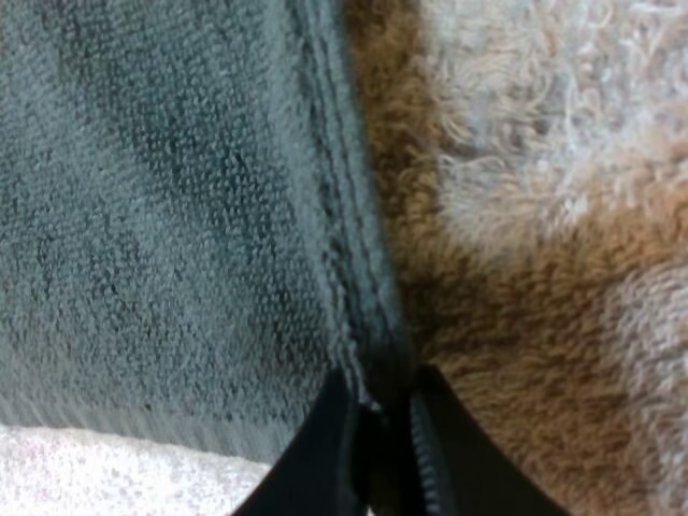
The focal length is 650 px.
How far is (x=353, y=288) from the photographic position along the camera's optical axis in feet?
0.374

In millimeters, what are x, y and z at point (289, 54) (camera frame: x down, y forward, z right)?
(-37, 114, -11)

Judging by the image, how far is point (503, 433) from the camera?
0.407 ft

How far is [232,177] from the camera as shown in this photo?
13.0 centimetres

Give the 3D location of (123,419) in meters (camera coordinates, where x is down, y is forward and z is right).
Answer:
(0.039, 0.170, -0.059)

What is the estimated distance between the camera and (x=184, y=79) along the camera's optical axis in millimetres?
129

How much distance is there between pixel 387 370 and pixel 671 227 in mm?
49

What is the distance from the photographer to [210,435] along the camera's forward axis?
0.509 ft

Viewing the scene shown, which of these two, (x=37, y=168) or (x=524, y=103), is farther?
(x=37, y=168)

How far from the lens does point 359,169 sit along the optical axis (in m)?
0.113

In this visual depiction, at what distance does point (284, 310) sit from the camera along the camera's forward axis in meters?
0.132

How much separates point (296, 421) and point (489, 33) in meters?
0.084

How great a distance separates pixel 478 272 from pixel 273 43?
0.055 meters

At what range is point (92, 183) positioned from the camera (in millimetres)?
149

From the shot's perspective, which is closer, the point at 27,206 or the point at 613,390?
the point at 613,390

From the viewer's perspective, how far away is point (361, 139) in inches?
4.43

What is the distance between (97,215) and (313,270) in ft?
0.194

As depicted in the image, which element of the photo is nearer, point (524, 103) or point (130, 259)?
point (524, 103)

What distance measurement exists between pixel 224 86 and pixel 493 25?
51 millimetres

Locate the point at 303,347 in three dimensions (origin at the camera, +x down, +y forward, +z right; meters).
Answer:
(0.016, 0.131, -0.010)

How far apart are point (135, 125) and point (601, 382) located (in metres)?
0.104
